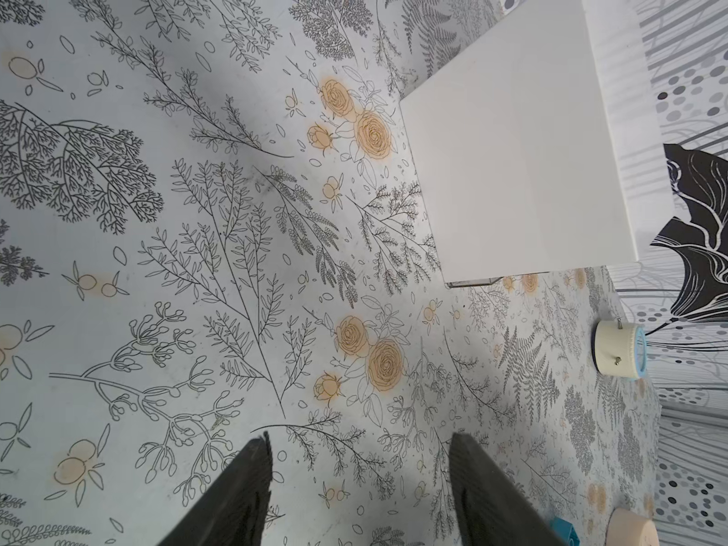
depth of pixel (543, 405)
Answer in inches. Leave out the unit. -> 15.6
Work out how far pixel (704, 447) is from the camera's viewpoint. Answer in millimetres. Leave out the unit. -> 720
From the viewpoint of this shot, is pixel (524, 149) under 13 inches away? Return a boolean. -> True
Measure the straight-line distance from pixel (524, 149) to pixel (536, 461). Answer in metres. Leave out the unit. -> 0.343
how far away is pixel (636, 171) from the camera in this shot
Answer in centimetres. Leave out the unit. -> 21.0
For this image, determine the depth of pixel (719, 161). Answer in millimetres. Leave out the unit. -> 463
